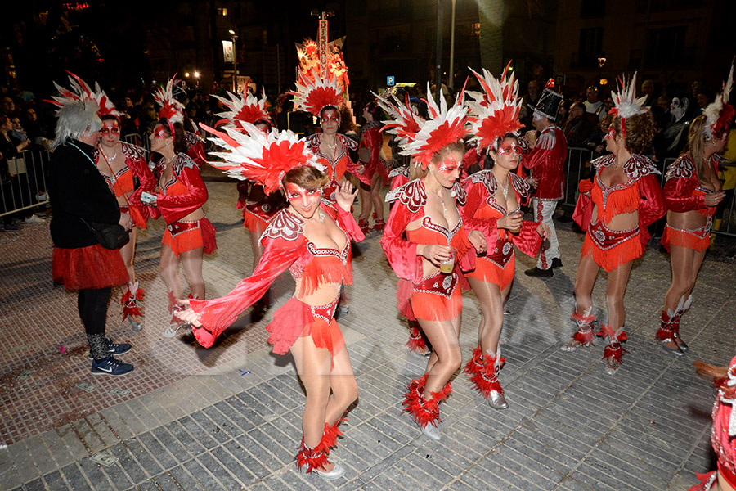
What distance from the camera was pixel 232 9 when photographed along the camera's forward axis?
5284 centimetres

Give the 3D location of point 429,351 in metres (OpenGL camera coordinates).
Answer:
(0.61, -1.05, -4.91)

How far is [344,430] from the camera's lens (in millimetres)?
3738

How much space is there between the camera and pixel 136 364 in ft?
15.5

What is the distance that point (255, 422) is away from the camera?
3.83 m

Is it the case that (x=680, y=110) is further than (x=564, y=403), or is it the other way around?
(x=680, y=110)

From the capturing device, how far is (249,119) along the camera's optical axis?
593 centimetres

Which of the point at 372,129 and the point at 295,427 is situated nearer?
the point at 295,427

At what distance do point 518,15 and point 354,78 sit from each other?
15.8 meters

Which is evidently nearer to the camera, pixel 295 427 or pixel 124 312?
pixel 295 427

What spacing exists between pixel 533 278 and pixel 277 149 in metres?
5.08

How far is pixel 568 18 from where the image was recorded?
37750 mm

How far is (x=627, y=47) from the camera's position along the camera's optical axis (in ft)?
116

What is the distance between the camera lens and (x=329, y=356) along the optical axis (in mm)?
3062

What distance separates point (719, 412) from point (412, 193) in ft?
7.26

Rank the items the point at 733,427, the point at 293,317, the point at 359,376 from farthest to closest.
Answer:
the point at 359,376
the point at 293,317
the point at 733,427

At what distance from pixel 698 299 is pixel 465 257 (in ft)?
13.7

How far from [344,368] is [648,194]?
320 cm

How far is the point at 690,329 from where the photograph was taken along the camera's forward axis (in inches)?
212

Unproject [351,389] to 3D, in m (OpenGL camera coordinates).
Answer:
(-0.11, -0.93, -3.18)

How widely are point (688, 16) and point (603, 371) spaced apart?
3748 centimetres

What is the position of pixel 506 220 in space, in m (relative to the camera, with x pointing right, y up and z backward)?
(1.06, 0.19, -3.78)

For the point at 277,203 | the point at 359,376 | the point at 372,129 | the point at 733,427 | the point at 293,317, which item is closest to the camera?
the point at 733,427
